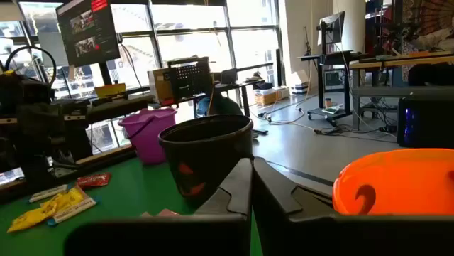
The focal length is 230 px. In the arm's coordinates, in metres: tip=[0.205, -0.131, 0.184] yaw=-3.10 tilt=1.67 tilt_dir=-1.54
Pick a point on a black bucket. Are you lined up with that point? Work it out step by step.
Black bucket: at (206, 143)
Going straight down, the gripper lands: below the picture
Error right in the picture: about -0.058 m
Error up in the picture: about 0.233 m
Picture right, in the arm's axes = (cos(yaw), sin(yaw)) = (cos(-3.10), sin(-3.10)) = (-0.999, -0.042)
Picture up, in the arm's axes = (-sin(yaw), cos(yaw)) = (0.042, -0.999)
Move = error right * picture right + error up * picture up = -0.058 * (-0.999, -0.042) + 0.233 * (0.042, -0.999) = (0.068, -0.230) m
Target = tip + move = (0.205, -0.131) + (0.068, -0.230) = (0.273, -0.361) m
Length of the move = sqrt(0.068^2 + (-0.230)^2) = 0.240 m
Lined up (within 0.02 m)? 0.240 >= 0.02, so no
